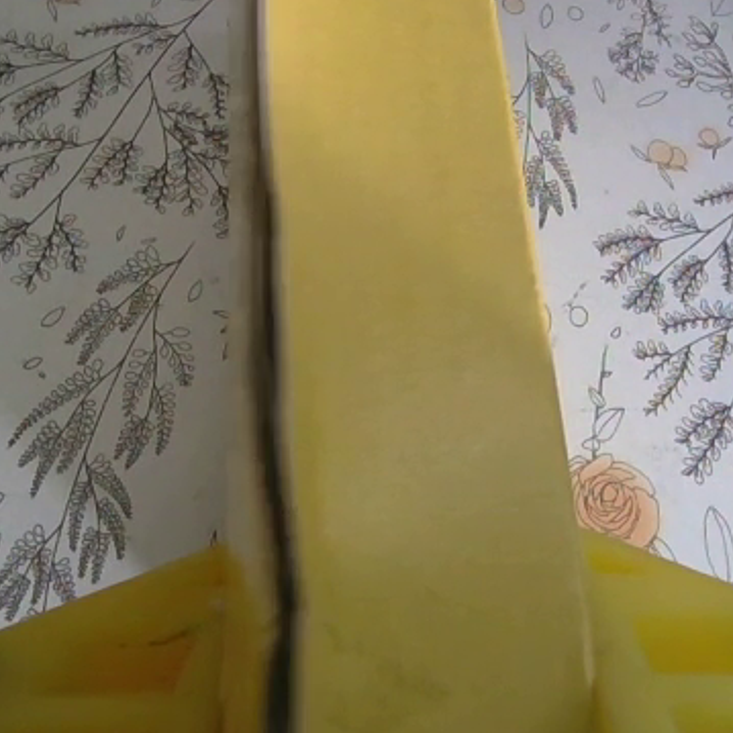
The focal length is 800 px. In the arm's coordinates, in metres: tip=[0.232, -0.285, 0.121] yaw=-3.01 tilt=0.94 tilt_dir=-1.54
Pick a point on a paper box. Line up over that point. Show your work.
Paper box: pixel (388, 201)
Where the gripper would land: (410, 572)
Offset right in the image ~ -0.006 m
Offset up in the image ~ 0.028 m
Image right, in the arm's axes = (cos(yaw), sin(yaw)) = (cos(-3.01), sin(-3.01)) = (-0.991, -0.131)
Image up, in the arm's axes = (-sin(yaw), cos(yaw)) = (0.131, -0.991)
Move = offset right * image right + offset up * image up = -0.006 * (-0.991, -0.131) + 0.028 * (0.131, -0.991) = (0.010, -0.027) m
Goal = tip + move = (0.232, -0.285) + (0.010, -0.027) = (0.242, -0.312) m
Length of the move = sqrt(0.010**2 + (-0.027)**2) = 0.029 m
Already lined up (within 0.02 m)? 0.029 >= 0.02, so no
